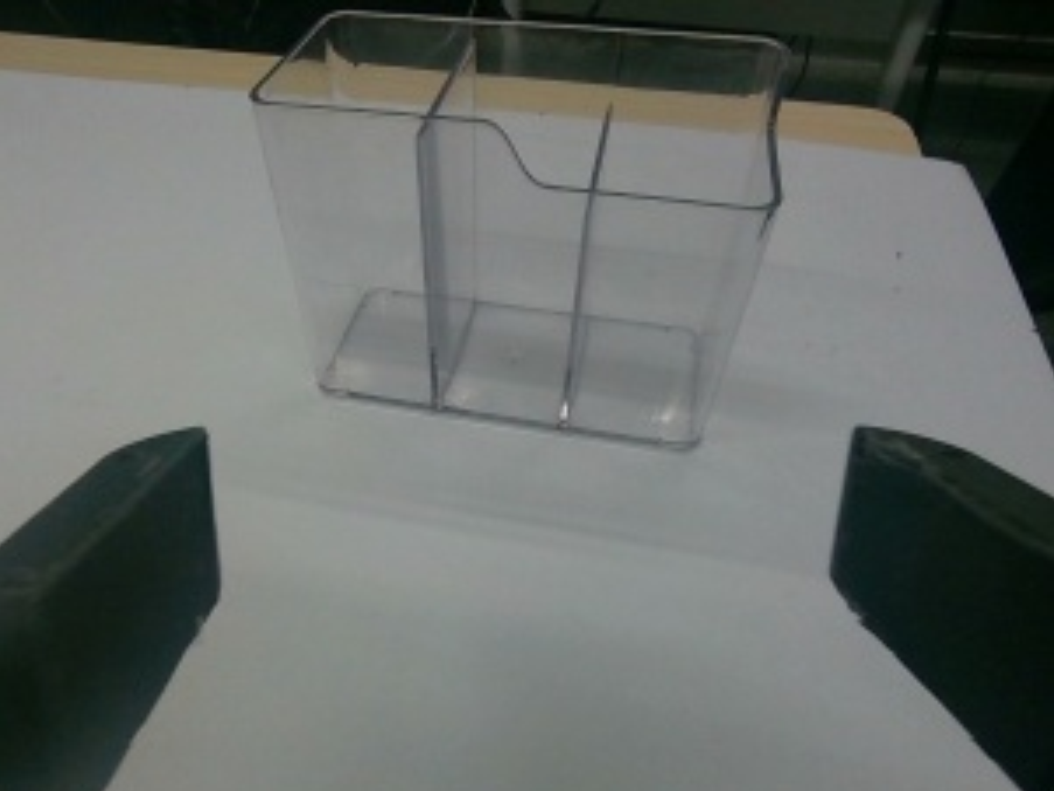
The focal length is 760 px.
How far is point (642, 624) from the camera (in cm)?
20.1
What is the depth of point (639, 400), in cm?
22.8
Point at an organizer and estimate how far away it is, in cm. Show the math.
Position in the image: (600, 225)
Opposite edges: (281, 214), (763, 245)
Apparent span = √((763 − 281)² + (245 − 214)²) = 483 px
Physical span ≈ 12.4 cm
Distance from the camera = focal length × physical span / apparent span = 760 × 12.4 / 483 = 19.5 cm
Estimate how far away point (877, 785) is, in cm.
17.3
